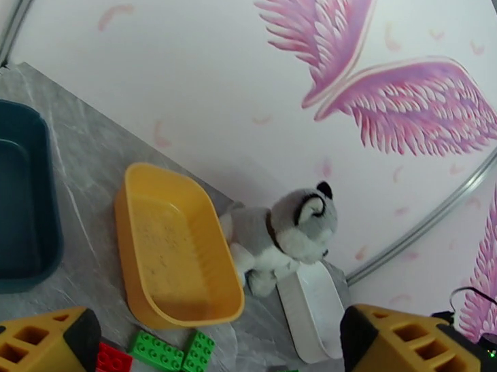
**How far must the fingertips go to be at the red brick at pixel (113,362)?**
about 23.3 cm

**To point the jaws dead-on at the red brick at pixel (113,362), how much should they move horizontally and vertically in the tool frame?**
11.6 cm to the left; 19.0 cm down

